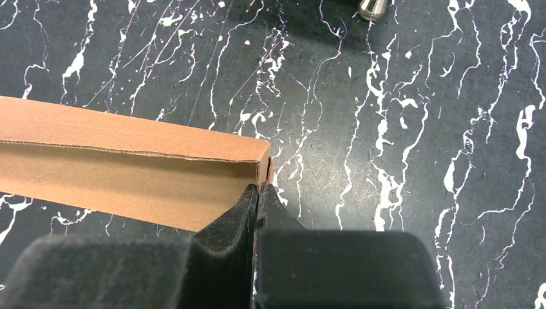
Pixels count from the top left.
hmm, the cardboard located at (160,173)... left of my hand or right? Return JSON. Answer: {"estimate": "left"}
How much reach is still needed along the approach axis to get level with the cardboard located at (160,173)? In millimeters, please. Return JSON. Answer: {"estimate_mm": 17}
